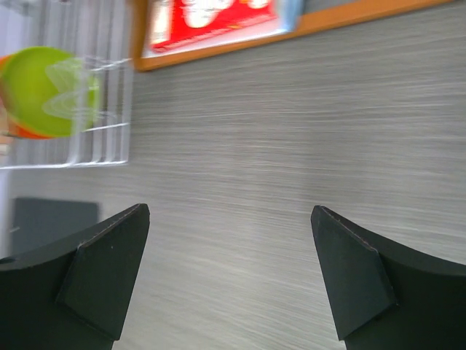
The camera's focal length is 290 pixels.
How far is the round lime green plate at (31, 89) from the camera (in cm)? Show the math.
True span ≈ 14.8 cm
Edge pixels: (49, 47), (49, 136)
Apparent span = 136 - 47 = 89 px
Distance = focal length · true span / apparent span = 290 · 14.8 / 89 = 48.2 cm
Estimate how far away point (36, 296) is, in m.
0.065
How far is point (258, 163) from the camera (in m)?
0.361
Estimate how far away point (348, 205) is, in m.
0.304
